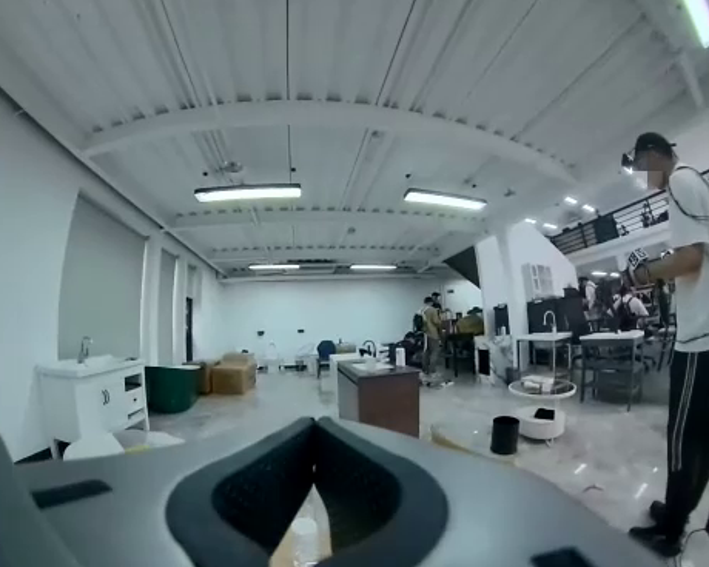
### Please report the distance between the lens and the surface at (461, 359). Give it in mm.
Approx. 4714 mm.

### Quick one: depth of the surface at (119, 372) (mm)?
Approx. 1342 mm.

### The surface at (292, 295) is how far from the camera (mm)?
Approx. 4639 mm.

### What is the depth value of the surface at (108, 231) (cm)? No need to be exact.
Approx. 186 cm.

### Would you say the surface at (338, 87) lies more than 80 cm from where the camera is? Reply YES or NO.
YES.

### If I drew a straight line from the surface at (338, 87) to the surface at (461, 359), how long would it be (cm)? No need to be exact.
Approx. 507 cm.

